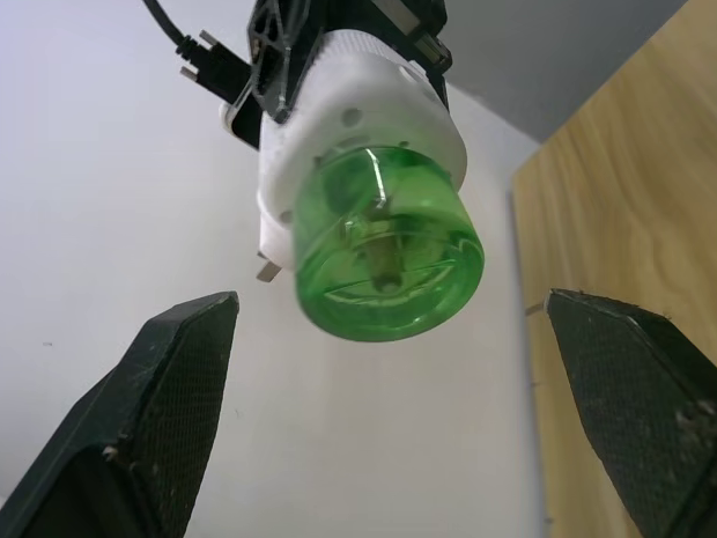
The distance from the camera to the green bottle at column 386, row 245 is 10 centimeters.
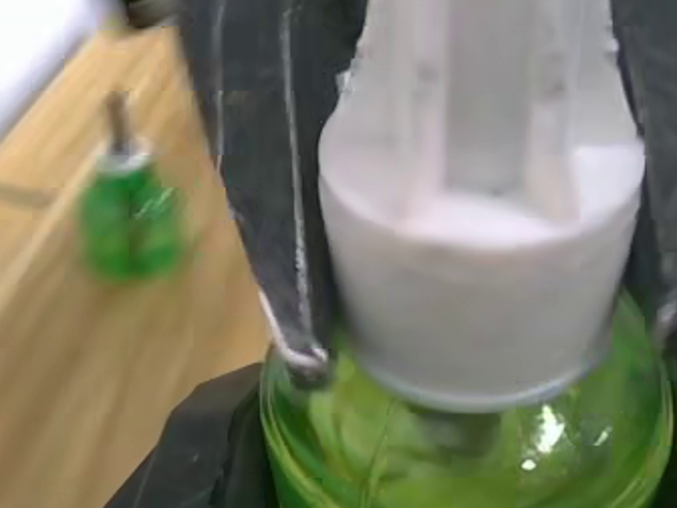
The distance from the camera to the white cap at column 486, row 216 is 6 centimeters.
